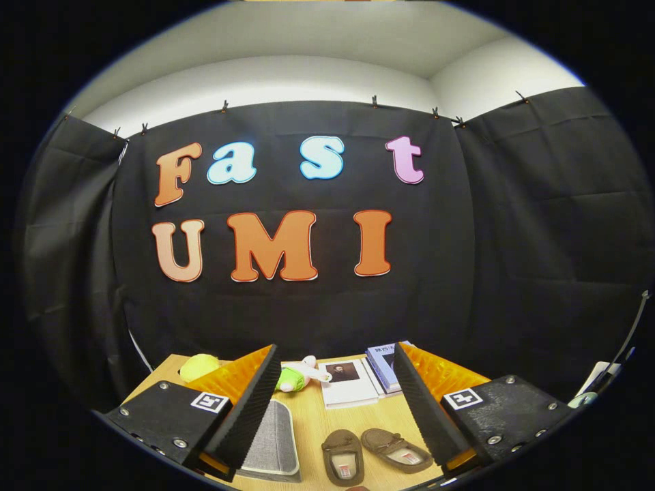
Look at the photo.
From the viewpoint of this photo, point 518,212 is 0.729 m away.
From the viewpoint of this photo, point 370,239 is 0.921 m away.
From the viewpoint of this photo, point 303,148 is 0.900 m away.
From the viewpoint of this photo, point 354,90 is 1.047 m away.
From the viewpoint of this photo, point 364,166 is 0.928 m away.
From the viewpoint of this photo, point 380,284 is 0.923 m away.
